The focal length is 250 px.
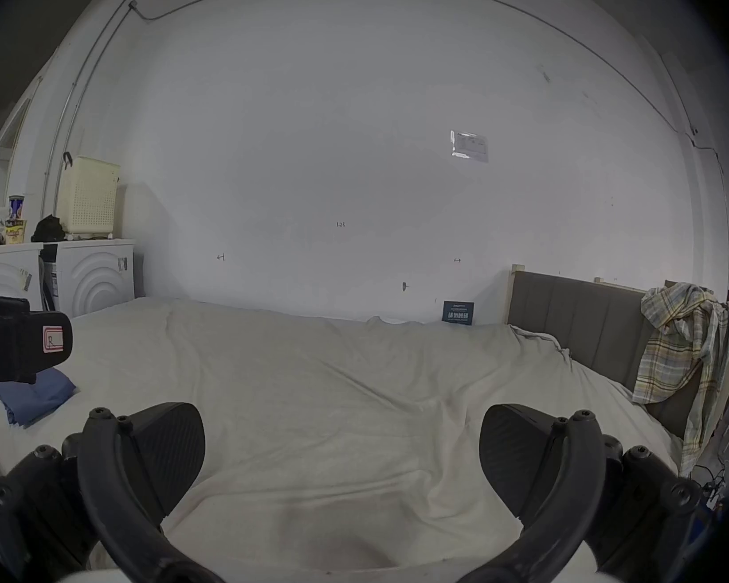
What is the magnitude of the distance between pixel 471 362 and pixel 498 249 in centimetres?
78.4

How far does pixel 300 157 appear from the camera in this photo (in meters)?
1.148

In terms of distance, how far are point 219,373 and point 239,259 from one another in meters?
0.836

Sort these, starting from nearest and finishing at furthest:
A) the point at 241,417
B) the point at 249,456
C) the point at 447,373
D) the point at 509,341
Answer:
the point at 249,456
the point at 241,417
the point at 447,373
the point at 509,341

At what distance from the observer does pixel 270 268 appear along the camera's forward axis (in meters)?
1.229

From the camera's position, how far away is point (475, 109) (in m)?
1.123

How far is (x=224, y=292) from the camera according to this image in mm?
1239

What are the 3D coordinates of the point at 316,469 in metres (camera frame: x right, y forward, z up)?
(-0.067, 0.324, -0.277)

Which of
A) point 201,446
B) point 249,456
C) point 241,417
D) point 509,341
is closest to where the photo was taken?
point 201,446

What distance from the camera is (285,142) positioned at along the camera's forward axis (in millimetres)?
1129

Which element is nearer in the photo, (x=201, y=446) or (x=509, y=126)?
(x=201, y=446)

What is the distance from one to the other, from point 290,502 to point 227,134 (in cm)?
160.2

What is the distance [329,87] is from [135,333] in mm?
1495

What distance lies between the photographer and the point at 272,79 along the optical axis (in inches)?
41.49

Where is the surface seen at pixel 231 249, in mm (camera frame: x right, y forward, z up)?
(-709, 1207, 223)

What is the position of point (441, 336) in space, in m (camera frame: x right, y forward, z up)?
(0.325, 1.020, -0.188)

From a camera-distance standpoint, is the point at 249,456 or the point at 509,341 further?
the point at 509,341

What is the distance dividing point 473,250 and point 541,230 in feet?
1.635

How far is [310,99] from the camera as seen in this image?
1.092 m

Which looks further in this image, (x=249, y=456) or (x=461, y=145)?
(x=461, y=145)

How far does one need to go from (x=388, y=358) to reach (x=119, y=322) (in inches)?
40.43

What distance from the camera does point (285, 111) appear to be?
1098mm

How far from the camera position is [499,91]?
110.0 cm
